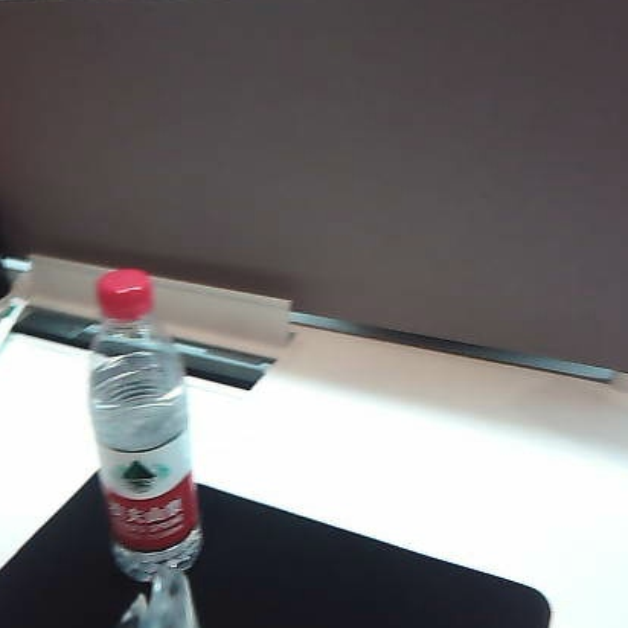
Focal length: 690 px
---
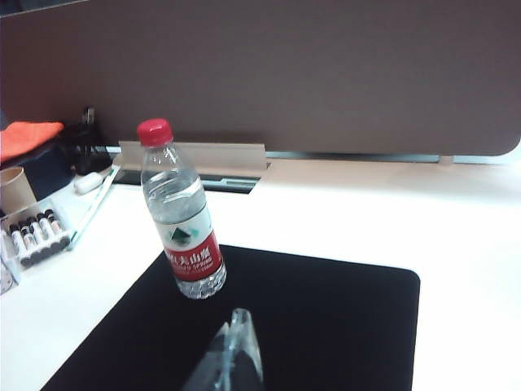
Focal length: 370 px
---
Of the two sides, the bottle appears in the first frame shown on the left.
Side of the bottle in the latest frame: left.
